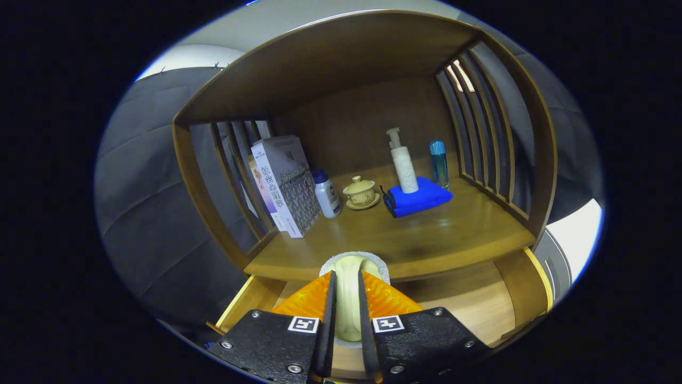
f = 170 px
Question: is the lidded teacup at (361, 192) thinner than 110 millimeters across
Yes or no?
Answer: Yes.

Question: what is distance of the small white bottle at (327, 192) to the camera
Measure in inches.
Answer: About 15.9 inches.

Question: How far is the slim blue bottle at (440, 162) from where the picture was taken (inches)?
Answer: 14.1 inches, roughly.

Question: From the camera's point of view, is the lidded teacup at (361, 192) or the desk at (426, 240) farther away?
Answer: The lidded teacup, I'd say.

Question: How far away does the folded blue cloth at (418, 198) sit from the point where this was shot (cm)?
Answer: Roughly 35.3 centimeters.

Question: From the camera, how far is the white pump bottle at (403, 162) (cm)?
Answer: The white pump bottle at (403, 162) sits about 39.1 centimeters away.

